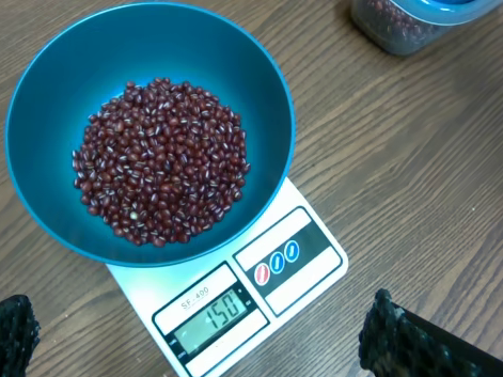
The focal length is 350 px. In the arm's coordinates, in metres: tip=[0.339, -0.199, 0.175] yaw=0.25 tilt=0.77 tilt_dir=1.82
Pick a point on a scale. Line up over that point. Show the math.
Scale: pixel (211, 302)
Where the gripper would land: (202, 309)
Error right in the picture ≈ 0.007 m
Error up in the picture ≈ 0.004 m
Picture right, in the arm's axes = (cos(yaw), sin(yaw)) = (cos(0.25), sin(0.25)) = (0.969, 0.247)
Picture up, in the arm's axes = (-sin(yaw), cos(yaw)) = (-0.247, 0.969)
Move = error right × picture right + error up × picture up = 0.007 × (0.969, 0.247) + 0.004 × (-0.247, 0.969) = (0.006, 0.006) m
Goal = tip + move = (0.339, -0.199) + (0.006, 0.006) = (0.345, -0.193) m
Length of the move = √(0.006² + 0.006²) = 0.008 m
Lined up before the move (within 0.02 m)? 0.008 < 0.02, so yes
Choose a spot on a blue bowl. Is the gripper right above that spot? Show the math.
Blue bowl: pixel (141, 42)
Where the gripper would land: (202, 309)
Error right in the picture ≈ -0.045 m
Error up in the picture ≈ 0.180 m
Picture right, in the arm's axes = (cos(yaw), sin(yaw)) = (cos(0.25), sin(0.25)) = (0.969, 0.247)
Picture up, in the arm's axes = (-sin(yaw), cos(yaw)) = (-0.247, 0.969)
Move = error right × picture right + error up × picture up = -0.045 × (0.969, 0.247) + 0.180 × (-0.247, 0.969) = (-0.088, 0.163) m
Goal = tip + move = (0.339, -0.199) + (-0.088, 0.163) = (0.251, -0.036) m
Length of the move = √((-0.088)² + 0.163²) = 0.185 m
Lined up (within 0.02 m)? 0.185 ≥ 0.02, so no
